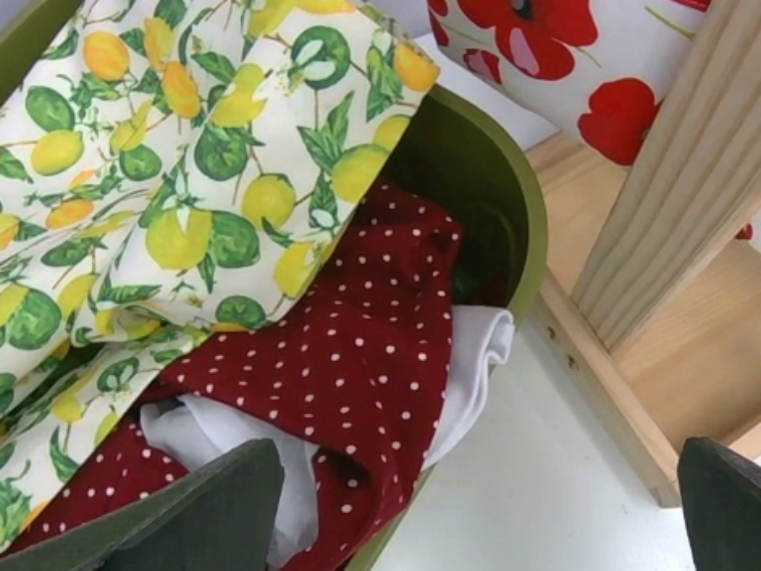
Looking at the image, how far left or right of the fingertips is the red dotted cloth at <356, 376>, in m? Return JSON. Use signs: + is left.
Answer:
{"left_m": 0.044}
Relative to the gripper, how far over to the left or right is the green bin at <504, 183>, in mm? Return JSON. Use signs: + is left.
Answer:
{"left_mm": -11}
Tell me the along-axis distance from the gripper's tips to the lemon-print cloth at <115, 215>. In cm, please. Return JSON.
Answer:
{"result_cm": 14.1}
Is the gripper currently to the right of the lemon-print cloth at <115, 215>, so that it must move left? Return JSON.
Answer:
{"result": true}
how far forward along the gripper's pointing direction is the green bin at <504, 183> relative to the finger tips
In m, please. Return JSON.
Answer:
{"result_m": 0.187}
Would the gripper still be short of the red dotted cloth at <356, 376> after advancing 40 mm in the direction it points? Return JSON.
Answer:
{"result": true}
